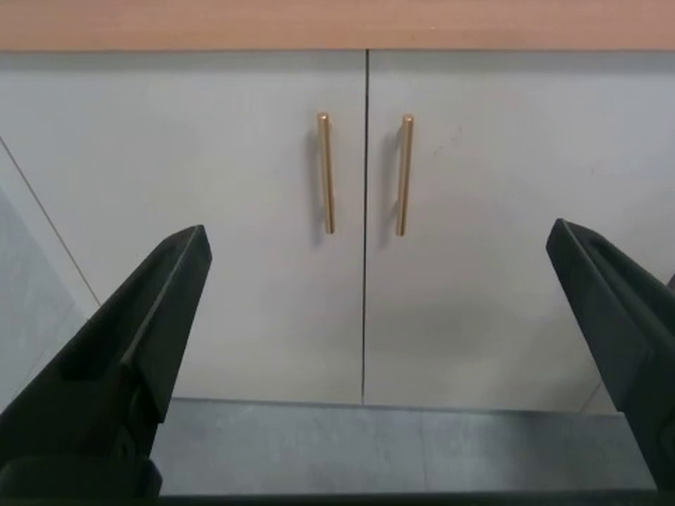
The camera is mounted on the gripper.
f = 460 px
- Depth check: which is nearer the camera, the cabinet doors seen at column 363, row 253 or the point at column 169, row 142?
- the point at column 169, row 142
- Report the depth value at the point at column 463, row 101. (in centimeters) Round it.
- 40cm
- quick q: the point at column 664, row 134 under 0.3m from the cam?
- no
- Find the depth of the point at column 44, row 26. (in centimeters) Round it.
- 39cm
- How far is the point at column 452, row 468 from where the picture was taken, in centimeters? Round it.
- 81cm
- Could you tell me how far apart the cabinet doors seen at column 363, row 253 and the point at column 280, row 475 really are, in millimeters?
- 503mm
